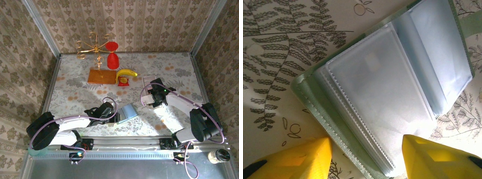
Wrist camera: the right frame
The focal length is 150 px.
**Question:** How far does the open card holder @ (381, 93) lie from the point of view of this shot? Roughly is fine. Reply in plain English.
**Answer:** Measured from the camera, the open card holder @ (381, 93) is 0.10 m away.

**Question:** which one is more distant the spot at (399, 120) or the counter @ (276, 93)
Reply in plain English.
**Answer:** Between the spot at (399, 120) and the counter @ (276, 93), the object deeper in the scene is the spot at (399, 120).

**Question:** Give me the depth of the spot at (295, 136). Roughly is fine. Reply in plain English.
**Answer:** Measured from the camera, the spot at (295, 136) is 0.09 m away.

